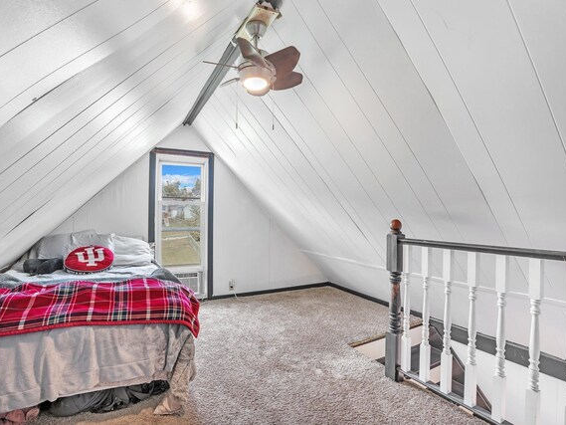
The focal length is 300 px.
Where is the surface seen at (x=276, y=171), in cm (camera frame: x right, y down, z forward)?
(-8, -43, 317)

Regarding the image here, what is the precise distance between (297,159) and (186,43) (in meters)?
1.44

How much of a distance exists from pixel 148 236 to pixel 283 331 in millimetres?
2075

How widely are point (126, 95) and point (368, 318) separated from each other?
10.1ft

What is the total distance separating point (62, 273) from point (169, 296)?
56.7 inches

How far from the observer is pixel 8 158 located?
1.01m

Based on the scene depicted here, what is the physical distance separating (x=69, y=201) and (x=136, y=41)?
2225 mm

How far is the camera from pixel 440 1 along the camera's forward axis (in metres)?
1.18

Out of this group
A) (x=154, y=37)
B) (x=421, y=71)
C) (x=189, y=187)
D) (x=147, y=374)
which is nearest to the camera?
(x=154, y=37)

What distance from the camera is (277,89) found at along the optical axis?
1.84 m

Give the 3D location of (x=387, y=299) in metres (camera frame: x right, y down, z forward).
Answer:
(1.26, 1.05, 3.66)

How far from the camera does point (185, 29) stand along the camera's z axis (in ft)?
4.19

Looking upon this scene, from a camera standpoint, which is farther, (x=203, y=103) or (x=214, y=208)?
(x=214, y=208)

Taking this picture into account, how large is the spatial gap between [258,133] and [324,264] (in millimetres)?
2269

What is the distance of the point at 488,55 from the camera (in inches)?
47.5

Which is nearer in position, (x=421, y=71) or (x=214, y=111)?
(x=421, y=71)

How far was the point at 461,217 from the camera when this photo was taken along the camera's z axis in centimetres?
198

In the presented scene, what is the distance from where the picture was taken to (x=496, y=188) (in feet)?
5.40

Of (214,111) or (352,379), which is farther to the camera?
(214,111)

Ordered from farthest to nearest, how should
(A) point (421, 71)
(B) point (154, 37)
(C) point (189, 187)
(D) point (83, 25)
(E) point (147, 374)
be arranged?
(C) point (189, 187)
(E) point (147, 374)
(A) point (421, 71)
(B) point (154, 37)
(D) point (83, 25)

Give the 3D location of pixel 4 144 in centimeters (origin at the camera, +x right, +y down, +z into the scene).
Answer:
(-84, -20, 89)

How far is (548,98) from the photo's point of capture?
46.8 inches

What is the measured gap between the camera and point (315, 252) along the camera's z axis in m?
4.21
